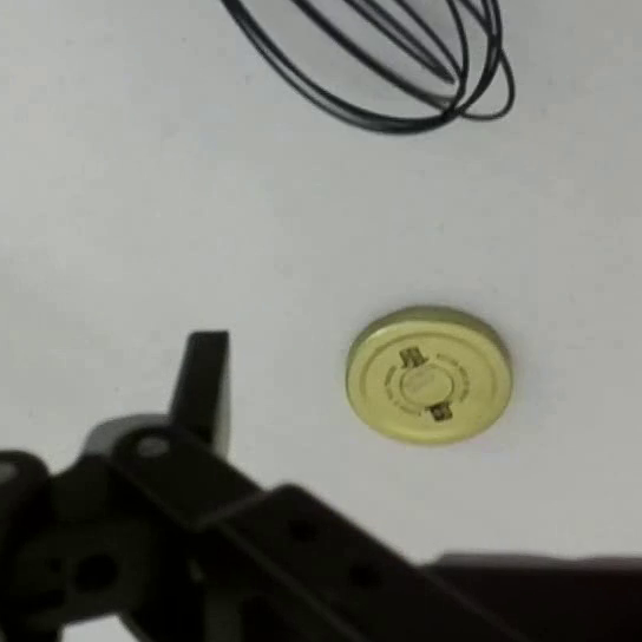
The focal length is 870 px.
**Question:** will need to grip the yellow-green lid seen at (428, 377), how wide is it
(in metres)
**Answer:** 0.068 m

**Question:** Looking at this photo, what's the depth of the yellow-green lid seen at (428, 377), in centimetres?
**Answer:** 35.5 cm

